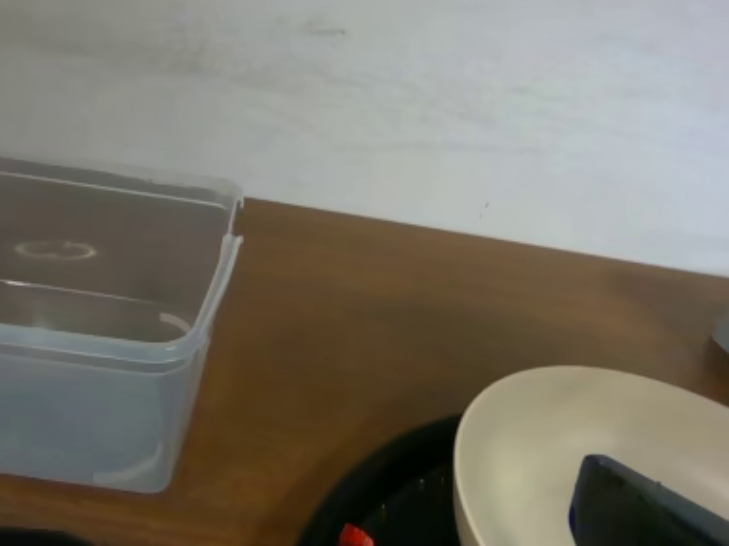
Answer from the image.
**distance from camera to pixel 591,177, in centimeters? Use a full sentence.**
Seen from the camera, pixel 591,177 lies at a depth of 61.3 cm.

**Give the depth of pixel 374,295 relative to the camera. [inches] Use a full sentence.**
Seen from the camera, pixel 374,295 lies at a depth of 19.7 in.

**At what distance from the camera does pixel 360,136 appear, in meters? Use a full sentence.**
The camera is separated from pixel 360,136 by 0.592 m.

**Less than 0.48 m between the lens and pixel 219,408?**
Yes.

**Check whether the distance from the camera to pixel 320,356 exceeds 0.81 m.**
No.

